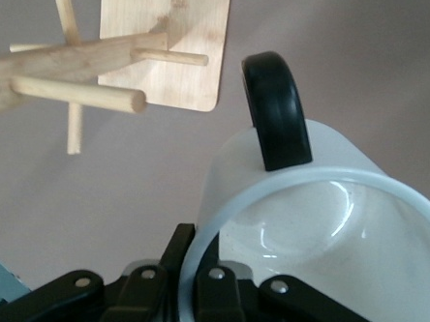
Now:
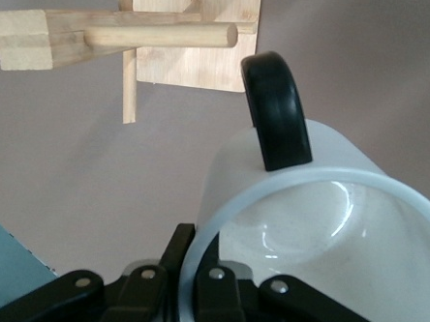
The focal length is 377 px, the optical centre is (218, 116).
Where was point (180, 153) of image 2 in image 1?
[146, 167]
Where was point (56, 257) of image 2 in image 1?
[23, 264]
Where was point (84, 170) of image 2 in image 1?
[51, 180]
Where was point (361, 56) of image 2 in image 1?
[324, 81]
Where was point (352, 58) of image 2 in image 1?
[314, 82]
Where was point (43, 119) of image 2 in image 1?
[10, 128]
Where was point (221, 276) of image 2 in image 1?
on the gripper
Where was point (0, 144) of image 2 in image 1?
out of view
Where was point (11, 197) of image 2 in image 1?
out of view
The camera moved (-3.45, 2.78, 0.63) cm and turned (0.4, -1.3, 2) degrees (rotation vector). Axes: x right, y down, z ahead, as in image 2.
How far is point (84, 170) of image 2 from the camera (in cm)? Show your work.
In image 1: (51, 180)
Lens distortion: small
Without the rotation = (51, 180) rotated by (-0.4, 1.3, -2) degrees = (63, 188)
Shift in x = 63 - 84 = -21 px
Pixels from centre = 63 - 218 = -155 px
Depth = (focal length × move right - pixels from centre × move ahead) / shift = (377 × (-3.45) - (-155) × 0.63) / (-21) = (-1300.65 - (-97.65)) / (-21) = -1203 / (-21) = 57.3 cm
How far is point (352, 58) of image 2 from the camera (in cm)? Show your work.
In image 1: (314, 82)
Lens distortion: small
Without the rotation = (314, 82) rotated by (-0.4, 1.3, -2) degrees = (322, 81)
Shift in x = 322 - 352 = -30 px
Pixels from centre = 322 - 218 = 104 px
Depth = (focal length × move right - pixels from centre × move ahead) / shift = (377 × (-3.45) - 104 × 0.63) / (-30) = (-1300.65 - 65.52) / (-30) = -1366.17 / (-30) = 45.5 cm
